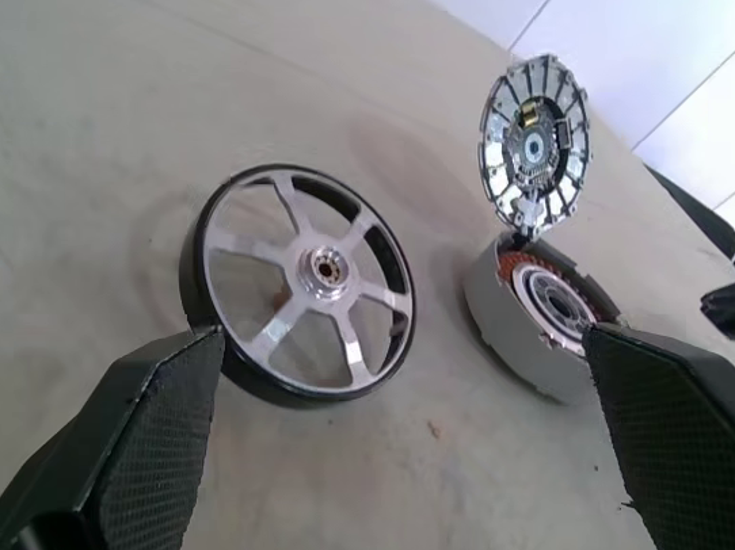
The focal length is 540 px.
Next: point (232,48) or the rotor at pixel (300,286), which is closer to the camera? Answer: the rotor at pixel (300,286)
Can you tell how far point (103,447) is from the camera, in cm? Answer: 6.0 cm
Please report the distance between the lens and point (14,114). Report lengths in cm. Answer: 18.5 cm
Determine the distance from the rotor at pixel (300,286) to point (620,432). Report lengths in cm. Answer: 10.5 cm
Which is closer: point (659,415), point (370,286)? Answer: point (659,415)
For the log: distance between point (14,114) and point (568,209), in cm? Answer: 26.8 cm
